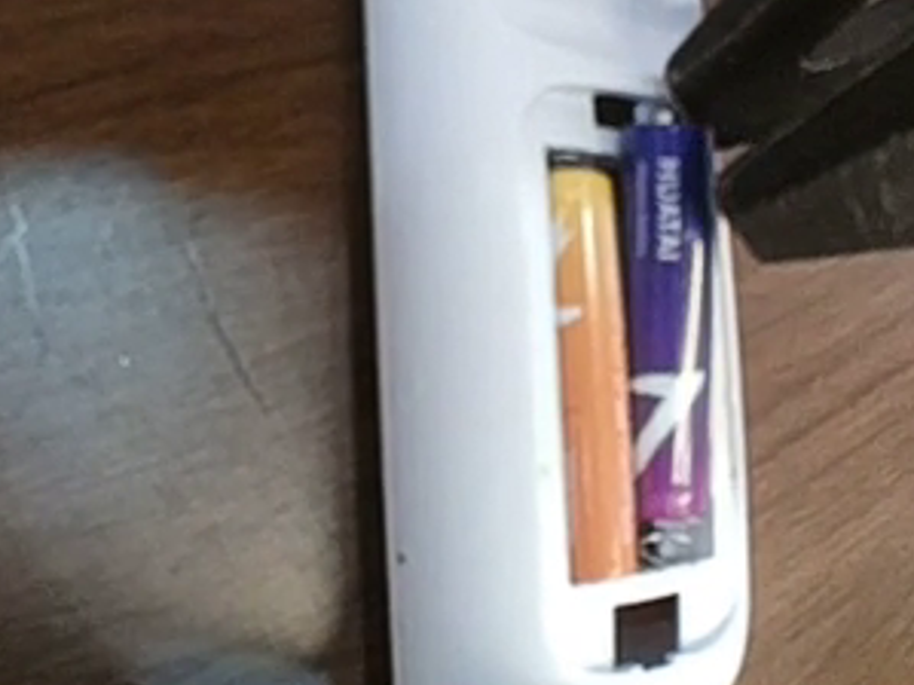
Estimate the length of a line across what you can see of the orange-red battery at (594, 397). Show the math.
Real span ≈ 4.4 cm
Opposite edges: (581, 156), (605, 580)
Apparent span = √((605 - 581)² + (580 - 156)²) = 425 px
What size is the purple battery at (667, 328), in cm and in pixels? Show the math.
Real span ≈ 4.7 cm
Opposite edges: (667, 123), (667, 561)
Apparent span = 561 - 123 = 438 px
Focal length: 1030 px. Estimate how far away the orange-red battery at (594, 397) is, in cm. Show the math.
Distance = focal length · real span / apparent span = 1030 · 4.4 / 425 = 10.7 cm
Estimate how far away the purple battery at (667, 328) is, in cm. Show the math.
Distance = focal length · real span / apparent span = 1030 · 4.7 / 438 = 11.1 cm
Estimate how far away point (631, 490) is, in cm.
10.4
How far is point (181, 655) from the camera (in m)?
0.10
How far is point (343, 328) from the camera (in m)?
0.11
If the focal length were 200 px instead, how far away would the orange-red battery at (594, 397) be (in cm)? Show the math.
Distance = focal length · real span / apparent span = 200 · 4.4 / 425 = 2.1 cm
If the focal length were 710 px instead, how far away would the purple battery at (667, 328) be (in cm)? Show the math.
Distance = focal length · real span / apparent span = 710 · 4.7 / 438 = 7.6 cm
